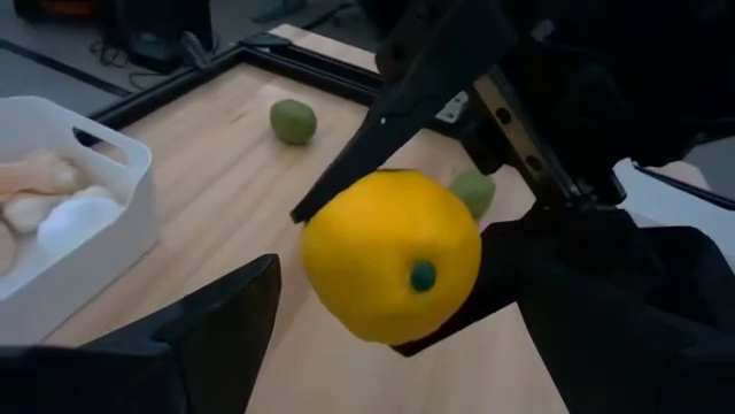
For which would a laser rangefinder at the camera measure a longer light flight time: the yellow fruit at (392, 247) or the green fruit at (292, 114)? The green fruit
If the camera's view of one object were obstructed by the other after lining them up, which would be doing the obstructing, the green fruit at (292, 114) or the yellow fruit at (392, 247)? The yellow fruit
